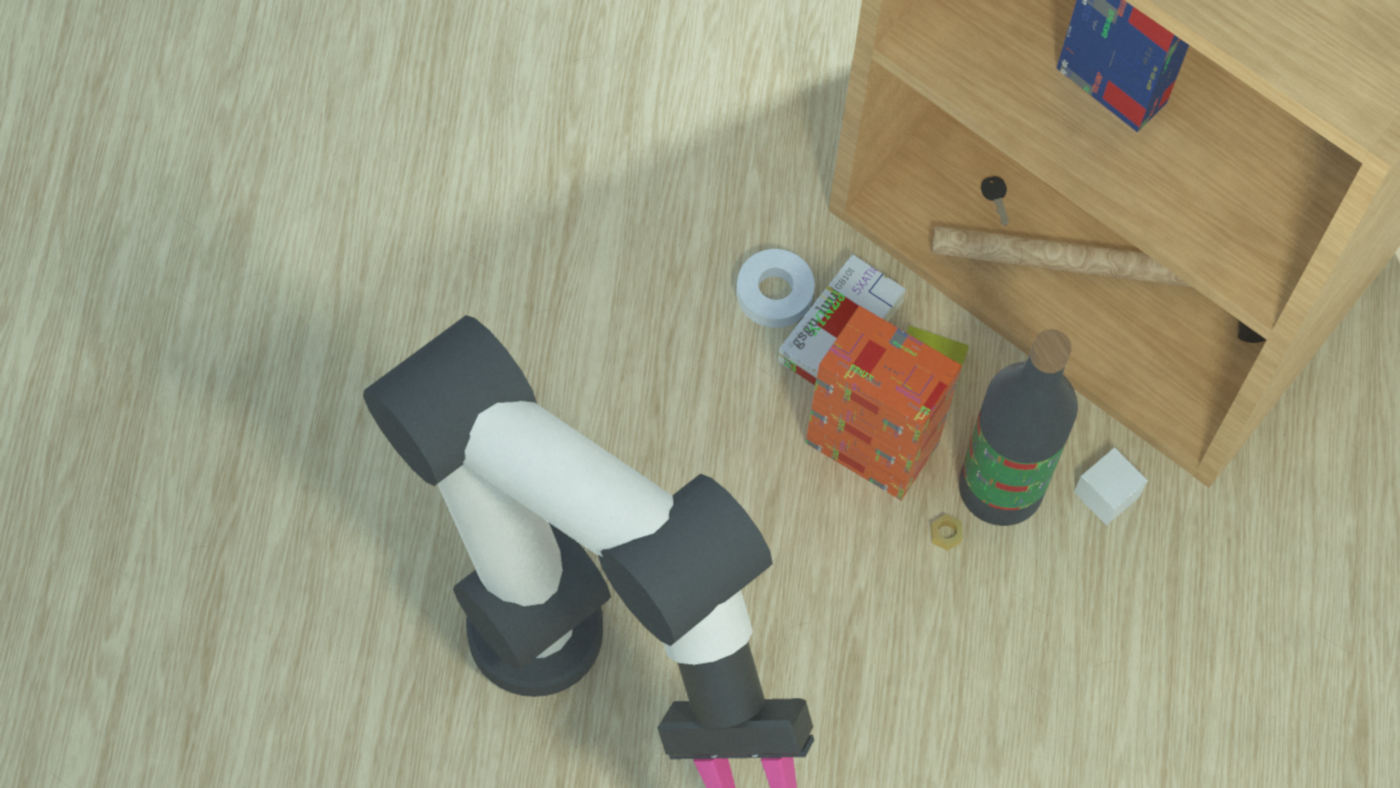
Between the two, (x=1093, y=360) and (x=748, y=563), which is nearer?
(x=748, y=563)

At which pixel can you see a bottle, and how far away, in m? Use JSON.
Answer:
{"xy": [1020, 434], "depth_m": 2.200}

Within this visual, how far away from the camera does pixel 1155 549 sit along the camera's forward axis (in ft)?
7.789

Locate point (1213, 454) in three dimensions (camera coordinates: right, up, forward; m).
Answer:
(0.441, -0.052, 2.342)

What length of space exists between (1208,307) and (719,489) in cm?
64.8

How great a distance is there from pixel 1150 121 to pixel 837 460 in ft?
1.383

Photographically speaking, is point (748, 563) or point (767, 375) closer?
point (748, 563)

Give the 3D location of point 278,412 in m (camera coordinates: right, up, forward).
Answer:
(-0.371, -0.016, 2.400)

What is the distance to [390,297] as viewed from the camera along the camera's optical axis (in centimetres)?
244.6

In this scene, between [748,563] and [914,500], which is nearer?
[748,563]

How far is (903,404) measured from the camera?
7.314 feet

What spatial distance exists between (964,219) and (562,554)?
20.89 inches

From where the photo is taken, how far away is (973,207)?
2.479m

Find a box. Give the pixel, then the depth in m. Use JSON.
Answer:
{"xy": [881, 402], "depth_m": 2.232}

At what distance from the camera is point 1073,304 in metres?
2.444

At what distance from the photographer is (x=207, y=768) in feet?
7.461

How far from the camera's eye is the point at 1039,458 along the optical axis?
2.233 metres

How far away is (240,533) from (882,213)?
641 millimetres

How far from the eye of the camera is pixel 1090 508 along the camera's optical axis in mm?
2386
